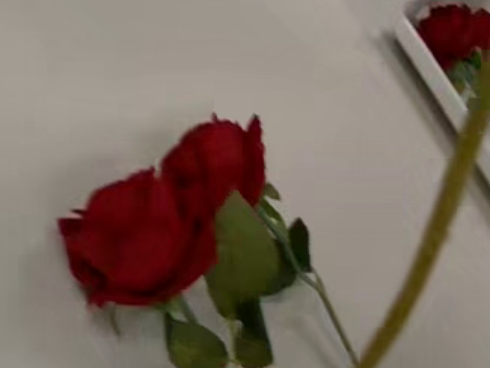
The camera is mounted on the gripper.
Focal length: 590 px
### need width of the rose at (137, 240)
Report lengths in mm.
It measures about 74mm.

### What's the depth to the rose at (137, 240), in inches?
Maybe 12.4in.

